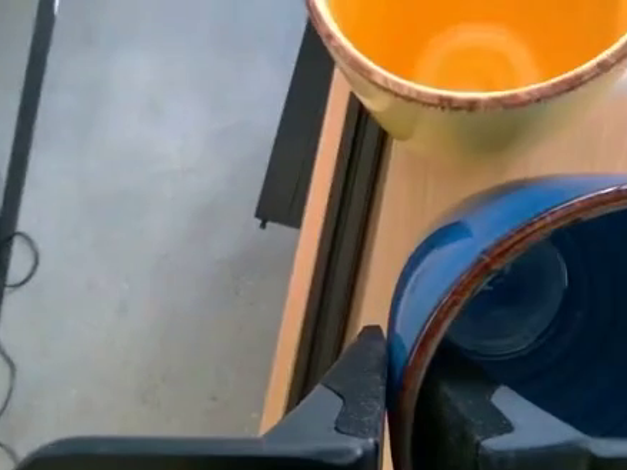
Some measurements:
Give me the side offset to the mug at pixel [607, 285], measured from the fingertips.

Looks like 6 cm to the right.

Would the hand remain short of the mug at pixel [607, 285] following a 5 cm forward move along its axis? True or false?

false

